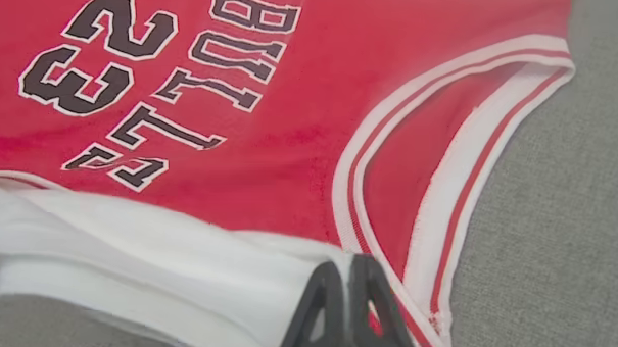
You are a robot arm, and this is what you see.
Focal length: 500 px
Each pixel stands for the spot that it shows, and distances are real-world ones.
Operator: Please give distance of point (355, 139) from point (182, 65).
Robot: 117 mm.
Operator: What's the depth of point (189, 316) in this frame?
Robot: 124 mm.
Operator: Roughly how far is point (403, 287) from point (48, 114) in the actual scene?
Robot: 225 mm.
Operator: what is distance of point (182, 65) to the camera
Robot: 294 mm.
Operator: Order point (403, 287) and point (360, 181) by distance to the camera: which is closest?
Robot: Point (403, 287).
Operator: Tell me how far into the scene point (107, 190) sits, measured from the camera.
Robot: 257 mm.
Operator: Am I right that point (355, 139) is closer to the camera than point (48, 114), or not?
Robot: Yep.
